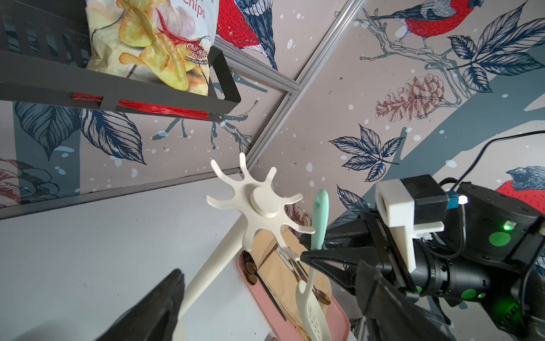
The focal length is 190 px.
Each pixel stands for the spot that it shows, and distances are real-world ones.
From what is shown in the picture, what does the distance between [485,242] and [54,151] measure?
68.2 centimetres

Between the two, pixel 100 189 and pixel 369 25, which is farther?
pixel 369 25

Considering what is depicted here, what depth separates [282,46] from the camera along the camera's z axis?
57.5 centimetres

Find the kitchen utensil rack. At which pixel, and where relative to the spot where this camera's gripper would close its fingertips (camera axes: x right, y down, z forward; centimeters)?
(259, 203), offset (-1.0, -2.2, 6.5)

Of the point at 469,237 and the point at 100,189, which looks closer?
the point at 469,237

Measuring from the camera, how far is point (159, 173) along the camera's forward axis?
613 millimetres

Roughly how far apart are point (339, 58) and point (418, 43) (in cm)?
21.7

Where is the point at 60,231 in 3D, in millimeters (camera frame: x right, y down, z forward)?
(-422, 122, 383)

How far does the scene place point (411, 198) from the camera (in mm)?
158

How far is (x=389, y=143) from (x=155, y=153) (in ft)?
2.318

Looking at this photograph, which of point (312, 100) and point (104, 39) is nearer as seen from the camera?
point (104, 39)

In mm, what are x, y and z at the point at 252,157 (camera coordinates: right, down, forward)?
(-88, -40, 896)

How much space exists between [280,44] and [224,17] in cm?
20.0

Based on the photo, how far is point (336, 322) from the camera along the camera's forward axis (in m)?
0.613

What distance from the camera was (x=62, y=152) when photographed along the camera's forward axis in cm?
39.6

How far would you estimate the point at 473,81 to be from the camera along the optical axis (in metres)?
0.483

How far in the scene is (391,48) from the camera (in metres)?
0.570

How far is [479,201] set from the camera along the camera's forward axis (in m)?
0.190
